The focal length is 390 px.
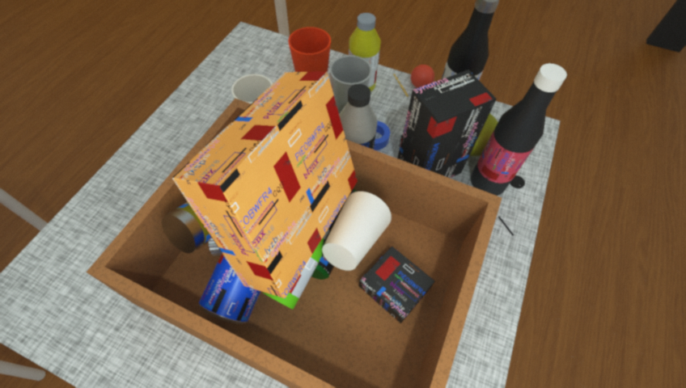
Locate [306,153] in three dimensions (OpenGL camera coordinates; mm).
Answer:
(-39, 44, -422)

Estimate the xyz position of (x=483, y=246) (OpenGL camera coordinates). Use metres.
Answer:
(0.166, -0.062, -0.465)

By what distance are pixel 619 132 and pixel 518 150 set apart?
1.494m

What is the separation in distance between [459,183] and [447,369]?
0.227 meters

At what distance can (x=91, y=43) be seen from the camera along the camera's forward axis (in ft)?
6.338

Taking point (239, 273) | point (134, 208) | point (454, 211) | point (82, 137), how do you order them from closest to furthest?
point (239, 273) → point (454, 211) → point (134, 208) → point (82, 137)

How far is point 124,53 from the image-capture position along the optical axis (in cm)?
189.6

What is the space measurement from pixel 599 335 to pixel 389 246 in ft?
3.440

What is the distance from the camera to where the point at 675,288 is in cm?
132.5

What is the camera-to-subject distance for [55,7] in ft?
6.812

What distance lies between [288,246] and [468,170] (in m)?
0.384

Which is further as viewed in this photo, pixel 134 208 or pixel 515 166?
pixel 134 208

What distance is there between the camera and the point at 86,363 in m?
0.502

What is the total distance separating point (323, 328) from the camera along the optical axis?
52.6 cm

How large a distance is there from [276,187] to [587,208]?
147.6 cm

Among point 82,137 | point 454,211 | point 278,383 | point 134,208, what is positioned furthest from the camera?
point 82,137

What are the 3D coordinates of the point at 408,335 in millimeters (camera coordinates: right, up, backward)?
(87, -188, -523)

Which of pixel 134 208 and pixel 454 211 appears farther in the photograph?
pixel 134 208

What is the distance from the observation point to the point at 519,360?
47.14 inches

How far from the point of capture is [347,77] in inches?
27.42

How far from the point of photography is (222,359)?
507mm

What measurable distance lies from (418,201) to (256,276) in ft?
0.857
